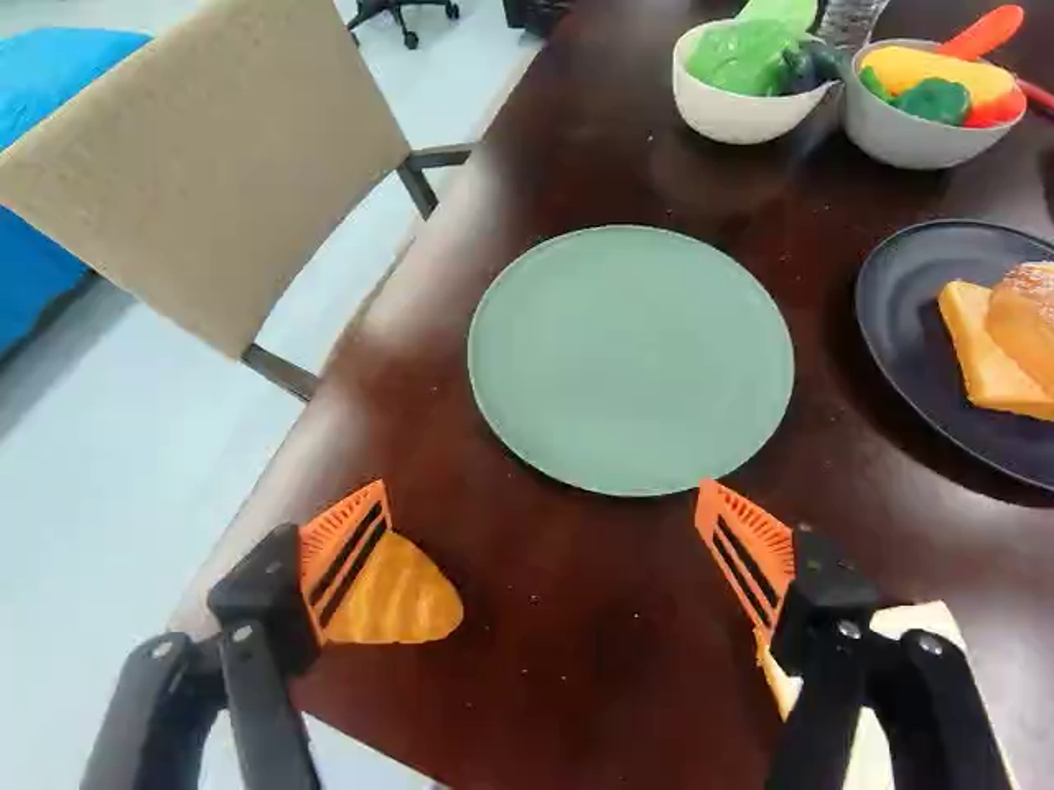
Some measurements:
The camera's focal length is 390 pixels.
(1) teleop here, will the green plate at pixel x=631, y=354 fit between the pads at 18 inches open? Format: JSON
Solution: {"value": true}
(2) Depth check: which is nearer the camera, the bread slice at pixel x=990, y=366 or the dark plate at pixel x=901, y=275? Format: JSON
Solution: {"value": "bread slice"}
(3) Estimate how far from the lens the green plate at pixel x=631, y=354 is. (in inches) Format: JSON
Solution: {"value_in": 12.9}
